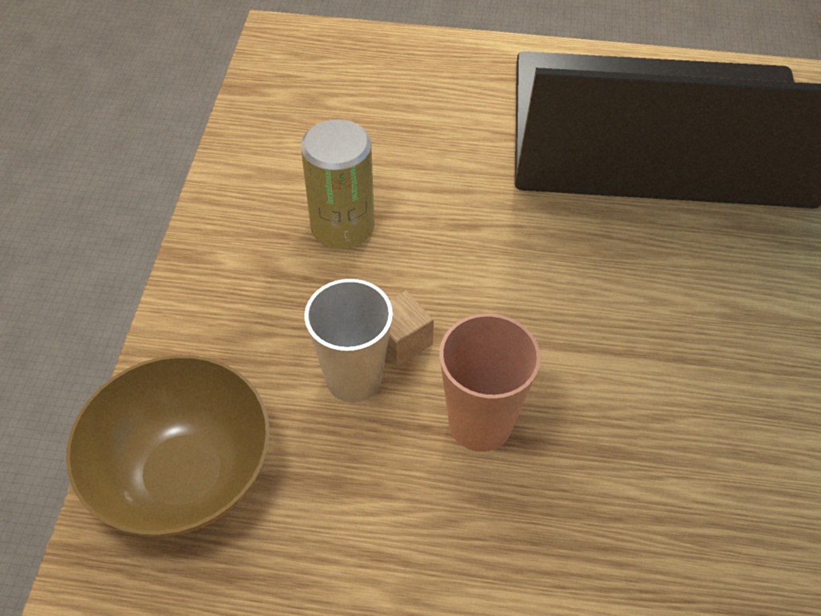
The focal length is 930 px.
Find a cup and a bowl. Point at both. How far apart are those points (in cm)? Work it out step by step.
Cup: pixel (487, 369), depth ≈ 81.0 cm
Bowl: pixel (167, 445), depth ≈ 80.9 cm
Offset in the image plane ≈ 28.6 cm
Depth offset = 81.0 - 80.9 = 0.1 cm
Straight-line distance = √(offset in the image plane² + depth offset²) = √(28.6² + 0.1²) = 28.6 cm
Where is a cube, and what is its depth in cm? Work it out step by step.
Position in the image: (408, 329)
Edge pixels: (408, 359), (413, 298)
Size in pixels = √((413 - 408)² + (359 - 298)²) = 61 px
Actual size ≈ 5.7 cm
Depth = focal length · actual size / size in pixels = 930 · 5.7 / 61 = 86.9 cm
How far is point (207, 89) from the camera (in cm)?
203.8
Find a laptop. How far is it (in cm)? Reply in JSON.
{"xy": [667, 130], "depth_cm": 86.5}
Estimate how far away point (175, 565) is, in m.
0.750
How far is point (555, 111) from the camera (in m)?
0.850
